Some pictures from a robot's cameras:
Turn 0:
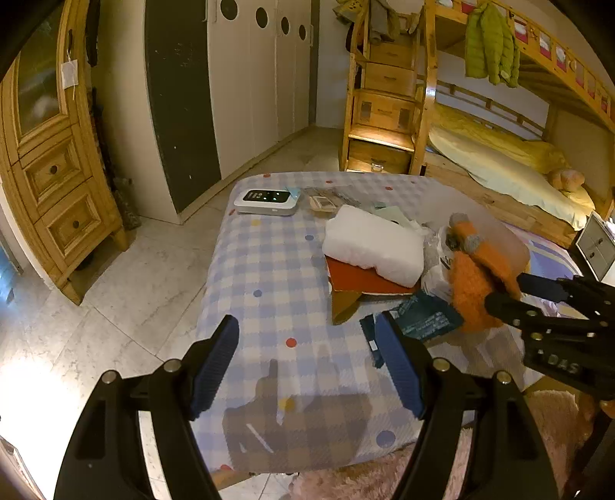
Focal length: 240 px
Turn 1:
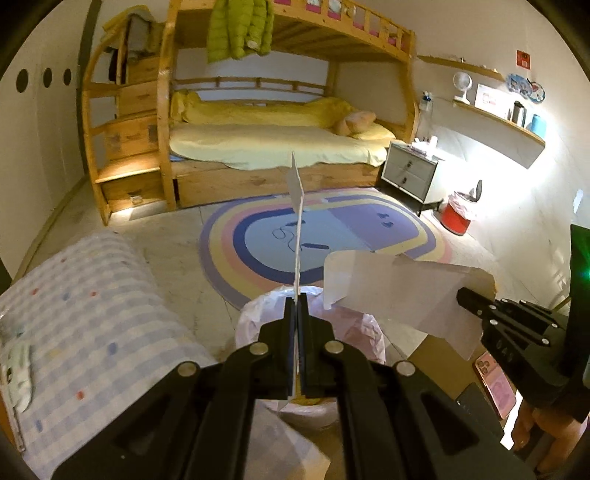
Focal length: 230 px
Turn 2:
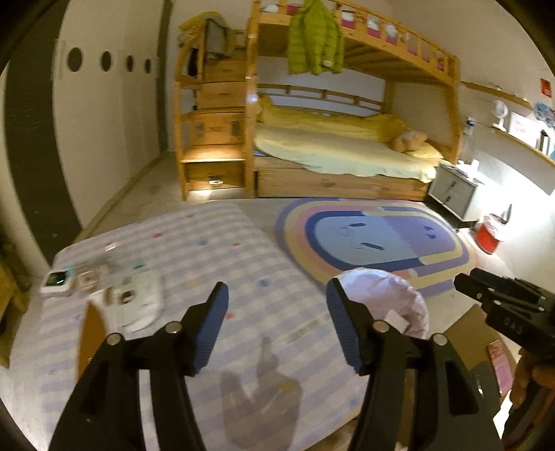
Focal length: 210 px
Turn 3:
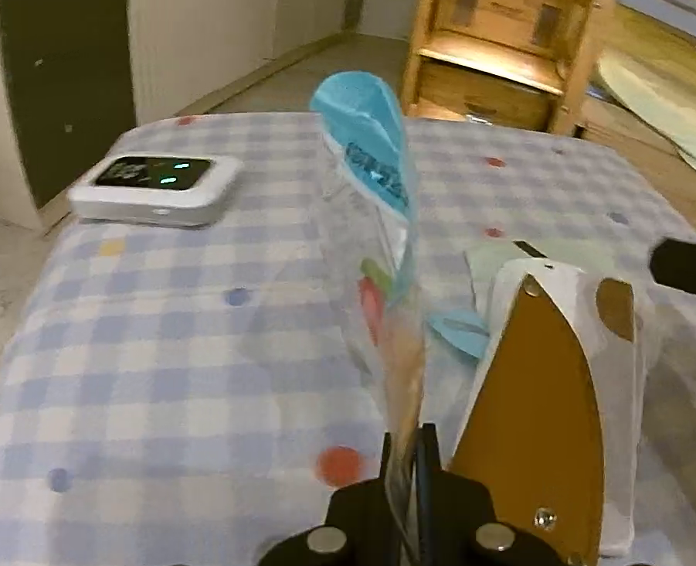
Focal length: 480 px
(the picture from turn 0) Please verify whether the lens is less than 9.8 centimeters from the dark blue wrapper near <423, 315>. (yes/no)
no

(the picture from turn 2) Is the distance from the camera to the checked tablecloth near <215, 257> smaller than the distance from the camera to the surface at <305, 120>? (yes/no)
yes

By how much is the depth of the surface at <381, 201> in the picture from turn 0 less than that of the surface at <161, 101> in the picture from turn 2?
148.0 centimeters

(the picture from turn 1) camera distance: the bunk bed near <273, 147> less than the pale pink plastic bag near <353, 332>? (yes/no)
no

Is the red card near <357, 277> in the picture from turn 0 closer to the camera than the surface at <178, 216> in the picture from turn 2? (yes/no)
yes

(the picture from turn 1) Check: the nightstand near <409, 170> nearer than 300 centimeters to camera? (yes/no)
yes

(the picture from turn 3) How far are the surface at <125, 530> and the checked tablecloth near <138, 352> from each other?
~7.4 centimeters

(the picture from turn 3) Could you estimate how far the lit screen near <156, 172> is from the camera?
~25.7 centimeters

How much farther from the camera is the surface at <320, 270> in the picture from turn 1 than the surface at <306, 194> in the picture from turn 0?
56.4 centimeters

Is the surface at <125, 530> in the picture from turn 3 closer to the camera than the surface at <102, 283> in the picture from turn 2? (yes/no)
yes

